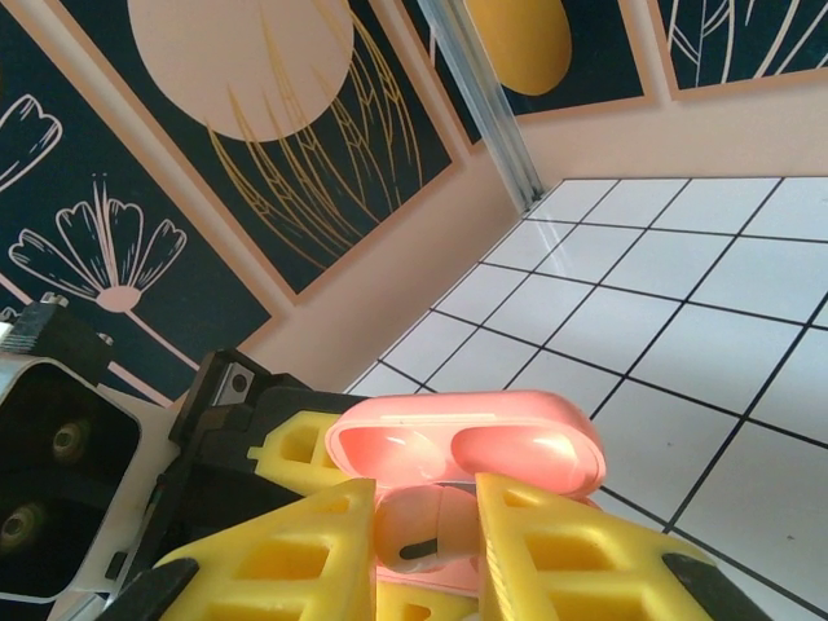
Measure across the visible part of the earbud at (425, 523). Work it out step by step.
Real span ~ 1.4 cm
Edge pixels: (419, 485), (432, 568)
Span in pixels = sqrt((432 - 419)**2 + (568 - 485)**2) = 84 px
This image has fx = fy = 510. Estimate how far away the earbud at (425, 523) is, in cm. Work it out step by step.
Depth = focal length * real span / span in pixels = 510 * 1.4 / 84 = 8.5 cm
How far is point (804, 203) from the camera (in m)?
0.492
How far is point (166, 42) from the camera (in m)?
0.544
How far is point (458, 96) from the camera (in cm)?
75.1
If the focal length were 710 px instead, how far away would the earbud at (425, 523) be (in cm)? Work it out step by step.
Depth = focal length * real span / span in pixels = 710 * 1.4 / 84 = 11.8 cm
